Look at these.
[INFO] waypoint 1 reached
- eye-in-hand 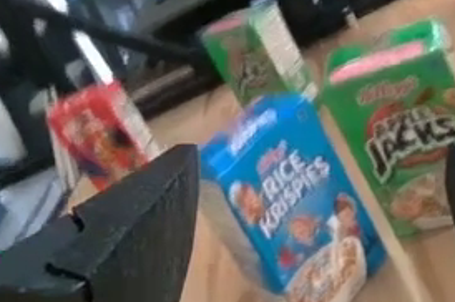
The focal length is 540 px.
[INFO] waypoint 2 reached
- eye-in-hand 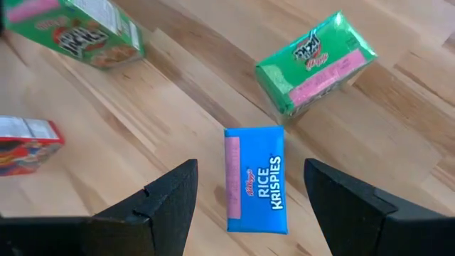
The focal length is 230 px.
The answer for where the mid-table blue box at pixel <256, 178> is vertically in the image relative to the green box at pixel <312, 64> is down.
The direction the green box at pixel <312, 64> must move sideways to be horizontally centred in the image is left.
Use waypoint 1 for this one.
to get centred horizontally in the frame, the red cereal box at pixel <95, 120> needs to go right.
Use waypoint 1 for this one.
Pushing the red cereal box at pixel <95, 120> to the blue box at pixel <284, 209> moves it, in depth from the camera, closer
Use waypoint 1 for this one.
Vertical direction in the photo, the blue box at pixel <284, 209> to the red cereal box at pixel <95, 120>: up.
